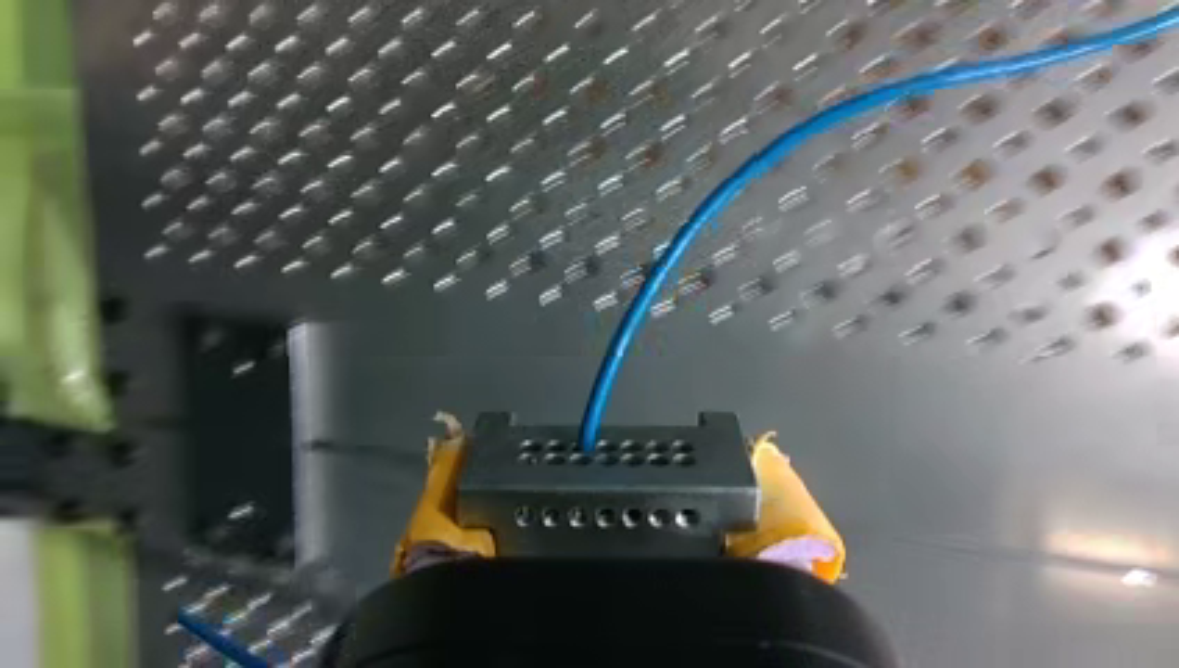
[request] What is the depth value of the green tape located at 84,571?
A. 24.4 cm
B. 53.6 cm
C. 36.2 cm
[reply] C.
